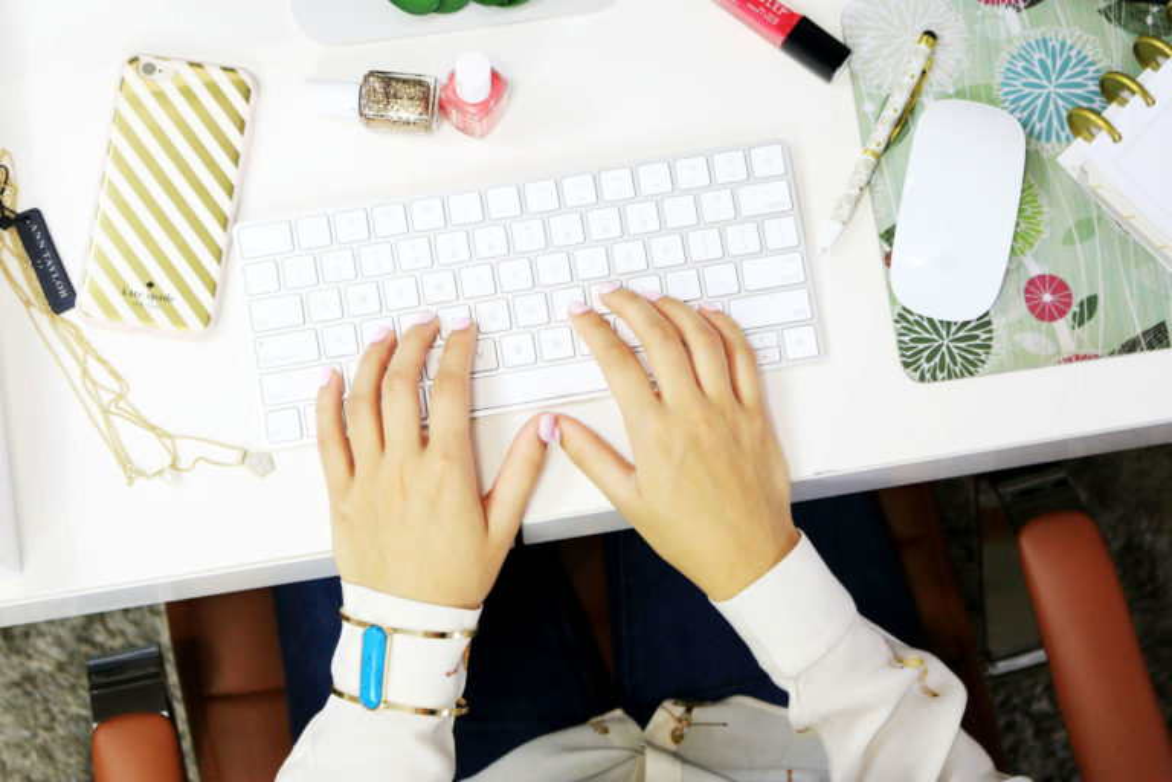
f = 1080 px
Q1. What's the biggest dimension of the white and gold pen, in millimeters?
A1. 124

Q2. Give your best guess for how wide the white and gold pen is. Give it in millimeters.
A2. 12

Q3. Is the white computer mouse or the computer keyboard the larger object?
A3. computer keyboard

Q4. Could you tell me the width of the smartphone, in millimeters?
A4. 70

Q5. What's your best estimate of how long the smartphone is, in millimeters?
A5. 135

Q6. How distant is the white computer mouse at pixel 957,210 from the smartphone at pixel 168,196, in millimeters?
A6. 398

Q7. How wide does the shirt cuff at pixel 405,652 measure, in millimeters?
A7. 66

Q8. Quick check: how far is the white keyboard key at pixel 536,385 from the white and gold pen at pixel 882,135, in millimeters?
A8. 216

